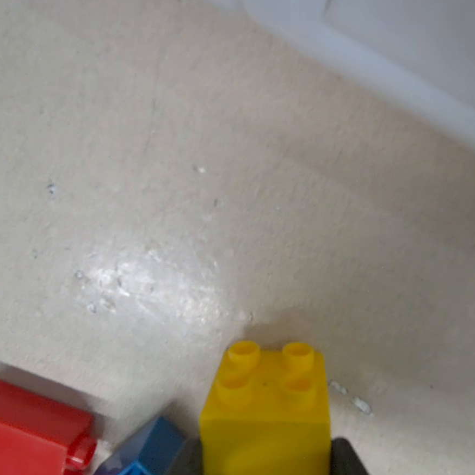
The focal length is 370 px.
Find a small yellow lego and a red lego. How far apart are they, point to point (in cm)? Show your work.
Small yellow lego: at (264, 415), depth ≈ 8.7 cm
Red lego: at (20, 440), depth ≈ 11.6 cm
Offset across the image ≈ 7.9 cm
Depth offset = 11.6 − 8.7 = 2.9 cm
Total distance = √(offset across the image² + depth offset²) = √(7.9² + 2.9²) = 8.4 cm
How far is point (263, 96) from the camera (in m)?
0.100
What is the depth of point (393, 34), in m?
0.060
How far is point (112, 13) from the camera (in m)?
0.098
